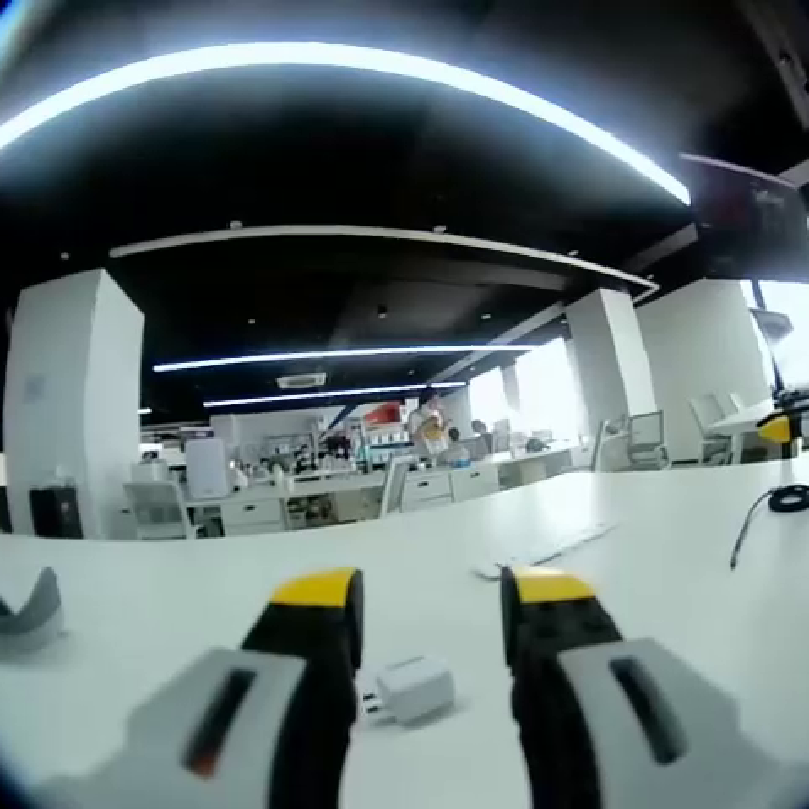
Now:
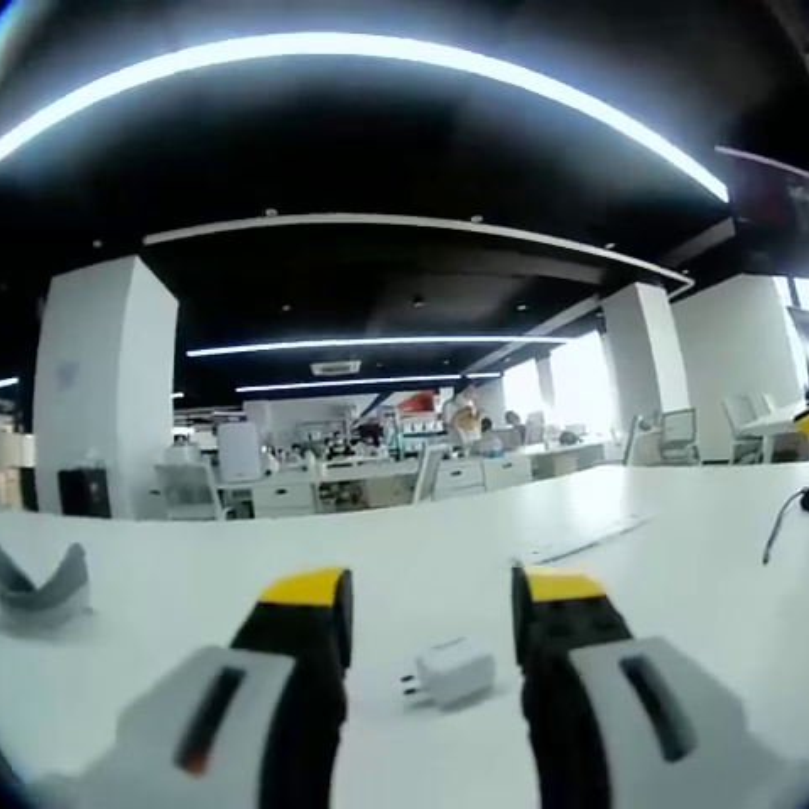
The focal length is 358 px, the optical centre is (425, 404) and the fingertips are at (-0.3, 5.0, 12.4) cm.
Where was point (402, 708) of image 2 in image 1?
[368, 725]
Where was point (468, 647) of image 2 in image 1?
[426, 666]
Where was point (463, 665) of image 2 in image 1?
[419, 684]
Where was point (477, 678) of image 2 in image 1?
[434, 696]
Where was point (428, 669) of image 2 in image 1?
[387, 688]
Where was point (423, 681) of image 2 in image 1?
[384, 699]
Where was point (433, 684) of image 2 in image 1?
[393, 703]
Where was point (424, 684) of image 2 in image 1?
[386, 703]
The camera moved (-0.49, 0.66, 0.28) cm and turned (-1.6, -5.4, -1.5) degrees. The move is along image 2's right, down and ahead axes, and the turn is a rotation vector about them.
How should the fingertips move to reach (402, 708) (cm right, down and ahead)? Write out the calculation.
Same point in image 1: (368, 725)
Lens distortion: too large to triangulate
Depth by eye ~ 17.5 cm
Right of the camera ~ -1.5 cm
Down from the camera ~ 20.4 cm
Offset = (right, down, depth) - fingertips = (-1.5, 20.4, 17.5) - (-0.3, 5.0, 12.4) = (-1.2, 15.4, 5.1) cm
Between the fingers? no
